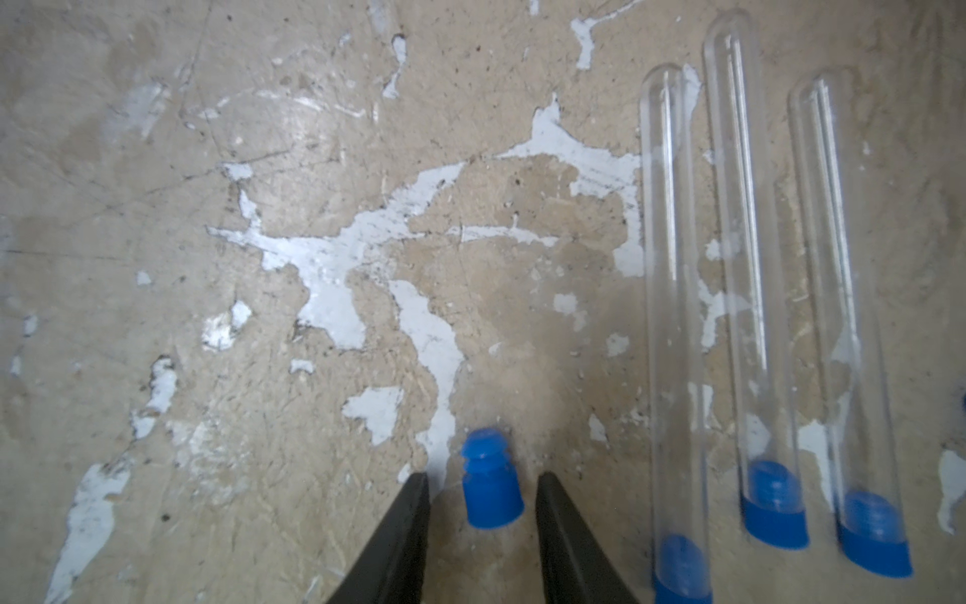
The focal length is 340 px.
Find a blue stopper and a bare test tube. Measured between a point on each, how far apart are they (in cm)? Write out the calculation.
Blue stopper: pixel (491, 483), depth ≈ 9.1 cm
Bare test tube: pixel (679, 489), depth ≈ 11.4 cm
Offset across the image ≈ 6.5 cm
Depth offset = 11.4 - 9.1 = 2.3 cm
Total distance = √(offset across the image² + depth offset²) = √(6.5² + 2.3²) = 6.9 cm
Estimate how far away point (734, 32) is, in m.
0.120
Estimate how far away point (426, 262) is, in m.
0.102
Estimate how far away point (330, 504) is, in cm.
9.6
